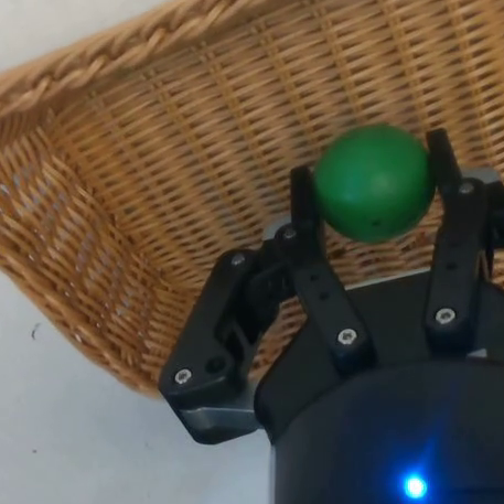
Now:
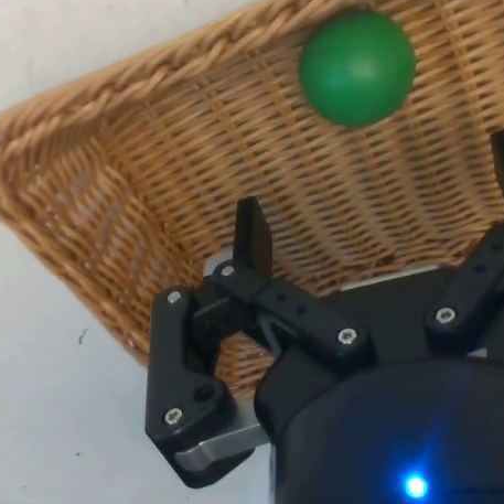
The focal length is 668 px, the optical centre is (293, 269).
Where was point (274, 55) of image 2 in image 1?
[219, 47]
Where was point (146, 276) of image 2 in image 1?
[94, 269]
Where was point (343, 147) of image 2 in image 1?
[291, 139]
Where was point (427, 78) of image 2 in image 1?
[371, 73]
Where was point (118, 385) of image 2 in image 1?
[72, 381]
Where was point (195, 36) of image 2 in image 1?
[134, 24]
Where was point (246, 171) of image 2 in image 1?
[195, 163]
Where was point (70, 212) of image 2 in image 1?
[13, 203]
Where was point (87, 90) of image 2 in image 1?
[26, 78]
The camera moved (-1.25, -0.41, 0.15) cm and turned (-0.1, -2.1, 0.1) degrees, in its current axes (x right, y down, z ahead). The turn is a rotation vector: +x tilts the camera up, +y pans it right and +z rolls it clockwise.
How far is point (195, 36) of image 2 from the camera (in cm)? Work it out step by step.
Same point in image 1: (134, 24)
Lens distortion: small
Without the rotation = (134, 24) rotated by (0.1, 2.1, -0.1) degrees = (159, 25)
Shift in x = 159 - 195 = -36 px
Pixels from centre = 159 - 293 = -134 px
Depth = (focal length * move right - pixels from centre * move ahead) / shift = (668 * (-1.25) - (-134) * 0.15) / (-36) = (-835 - (-20.1)) / (-36) = -814.9 / (-36) = 22.6 cm
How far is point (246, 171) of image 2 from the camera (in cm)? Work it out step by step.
Same point in image 1: (195, 163)
Lens distortion: small
Without the rotation = (195, 163) rotated by (0.1, 2.1, -0.1) degrees = (220, 162)
Shift in x = 220 - 246 = -26 px
Pixels from centre = 220 - 293 = -73 px
Depth = (focal length * move right - pixels from centre * move ahead) / shift = (668 * (-1.25) - (-73) * 0.15) / (-26) = (-835 - (-10.95)) / (-26) = -824.05 / (-26) = 31.7 cm
